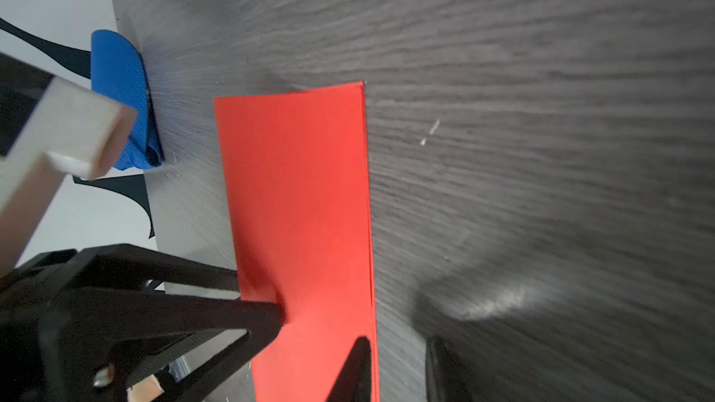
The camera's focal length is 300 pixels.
The curling red sheet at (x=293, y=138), left of the hand or right of it? Tell me briefly.

The curling red sheet? left.

Which way in the onboard image, up or down, gets the tool pointing at the curling red sheet? Tell me briefly.

Looks like up.

what's the forward distance to the curling red sheet from the fingertips along the gripper's pointing direction
Tell me briefly.

Around 0.055 m forward.

